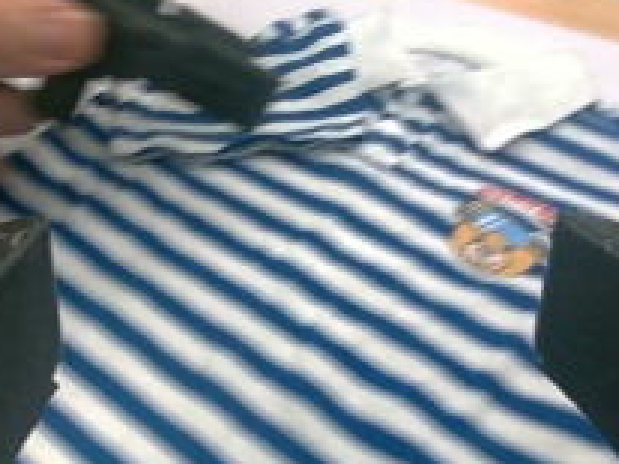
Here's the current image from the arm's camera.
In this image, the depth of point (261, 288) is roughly 23.9 centimetres.
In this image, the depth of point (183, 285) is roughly 23.9 centimetres.
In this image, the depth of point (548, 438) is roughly 19.8 centimetres.
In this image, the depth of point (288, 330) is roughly 22.5 centimetres.
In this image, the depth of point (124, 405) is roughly 20.2 centimetres.
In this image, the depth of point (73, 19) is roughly 19.5 centimetres.
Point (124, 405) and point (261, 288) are 6.6 centimetres apart.
